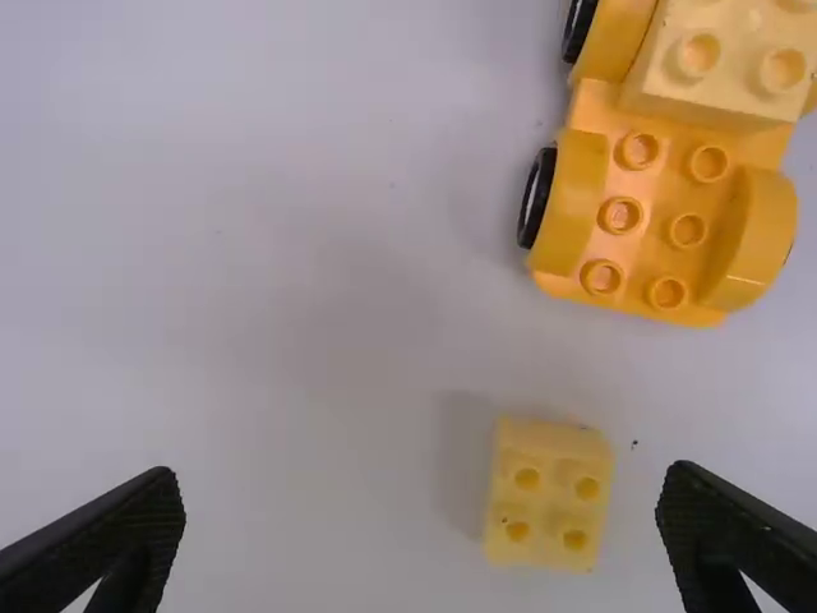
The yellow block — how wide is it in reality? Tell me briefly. From the image, the width of the yellow block is estimated at 1.3 inches.
